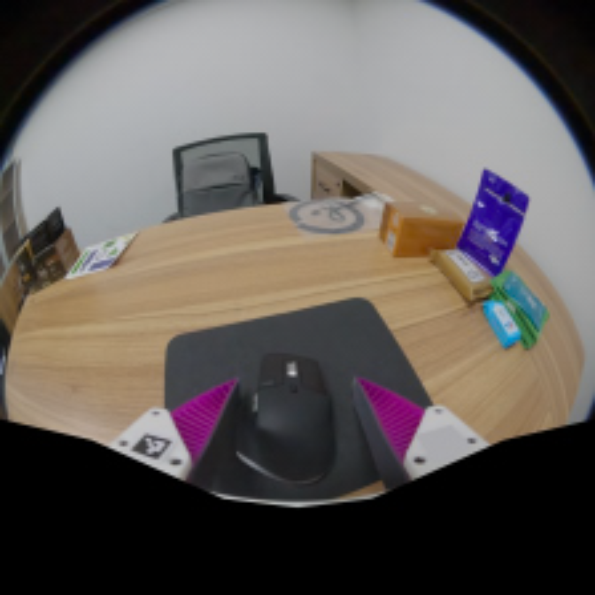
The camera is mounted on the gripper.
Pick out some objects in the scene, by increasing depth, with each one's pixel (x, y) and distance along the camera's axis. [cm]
black computer mouse: [285, 428], 14.8 cm
black mouse pad: [349, 341], 24.6 cm
brown cardboard box: [474, 282], 27.7 cm
small brown box: [410, 229], 33.3 cm
black office chair: [227, 171], 77.1 cm
wooden cabinet: [325, 181], 104.5 cm

